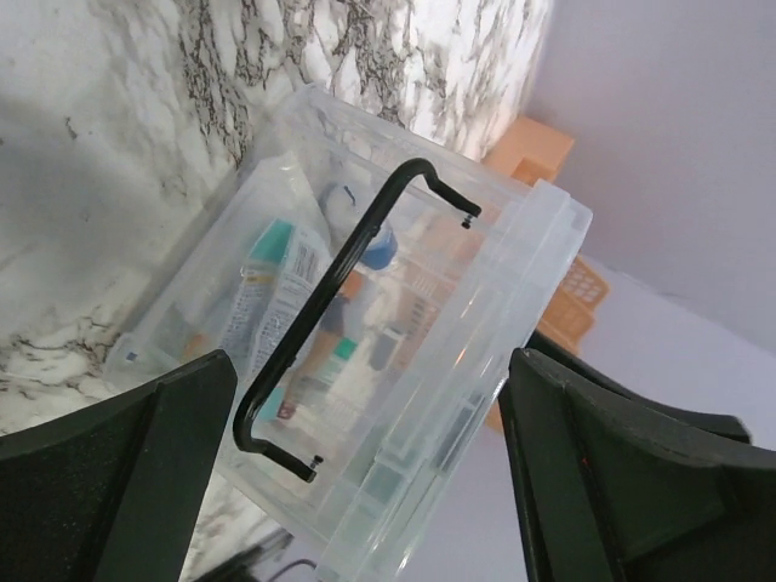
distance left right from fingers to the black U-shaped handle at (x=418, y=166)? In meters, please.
0.016 meters right
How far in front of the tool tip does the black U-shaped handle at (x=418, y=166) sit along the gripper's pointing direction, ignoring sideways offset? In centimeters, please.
4.7 centimeters
